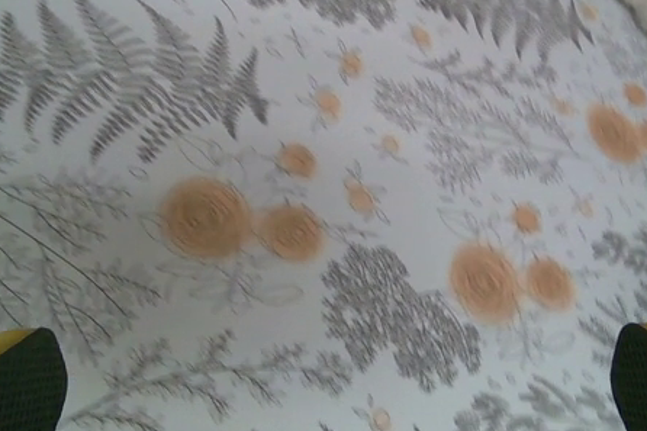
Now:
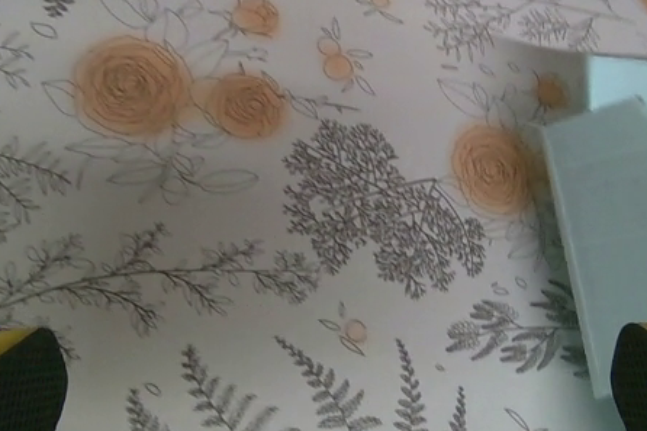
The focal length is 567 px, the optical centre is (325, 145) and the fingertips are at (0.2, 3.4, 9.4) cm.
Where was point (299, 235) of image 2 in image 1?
[335, 339]
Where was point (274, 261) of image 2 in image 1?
[317, 361]
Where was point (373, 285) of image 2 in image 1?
[394, 380]
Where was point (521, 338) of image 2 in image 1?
[513, 427]
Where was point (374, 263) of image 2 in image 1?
[394, 362]
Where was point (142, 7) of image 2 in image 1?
[211, 154]
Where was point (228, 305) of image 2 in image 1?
[282, 397]
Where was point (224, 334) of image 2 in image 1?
[280, 421]
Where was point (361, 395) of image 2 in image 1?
out of view
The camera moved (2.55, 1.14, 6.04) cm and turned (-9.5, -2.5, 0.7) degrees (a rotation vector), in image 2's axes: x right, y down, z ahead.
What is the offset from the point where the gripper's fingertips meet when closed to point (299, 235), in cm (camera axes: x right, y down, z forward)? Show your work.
In image 1: (335, 339)
Lens distortion: small
With the camera's turn undone = (335, 339) rotated by (9.5, 2.5, -0.7) degrees = (361, 239)
Parallax in x = 361 - 299 = 62 px
Pixels from centre = 361 - 325 = 36 px
Depth = (focal length · move right - pixels from centre · move ahead) / parallax = (567 · 2.55 - 36 · 6.04) / 62 = (1445.85 - 217.44) / 62 = 1228.41 / 62 = 19.8 cm
Right of the camera = (x - centre x) · depth / focal length = (299 - 325) · 19.8 / 567 = -0.9 cm
Down from the camera = (y - centre y) · depth / focal length = (235 - 145) · 19.8 / 567 = 3.1 cm
Offset = (right, down, depth) - fingertips = (-0.9, 3.1, 19.8) - (0.2, 3.4, 9.4) = (-1.1, -0.3, 10.4) cm
Would closing now pinch that exact spot? no
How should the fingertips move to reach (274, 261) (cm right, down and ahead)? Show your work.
In image 1: (317, 361)
Lens distortion: small
With the camera's turn undone = (317, 361) rotated by (9.5, 2.5, -0.7) degrees = (344, 259)
Parallax in x = 344 - 274 = 70 px
Pixels from centre = 344 - 325 = 19 px
Depth = (focal length · move right - pixels from centre · move ahead) / parallax = (567 · 2.55 - 19 · 6.04) / 70 = (1445.85 - 114.76) / 70 = 1331.09 / 70 = 19.0 cm
Right of the camera = (x - centre x) · depth / focal length = (274 - 325) · 19.0 / 567 = -1.7 cm
Down from the camera = (y - centre y) · depth / focal length = (261 - 145) · 19.0 / 567 = 3.9 cm
Offset = (right, down, depth) - fingertips = (-1.7, 3.9, 19.0) - (0.2, 3.4, 9.4) = (-1.9, 0.5, 9.6) cm
Would closing now pinch that exact spot? no
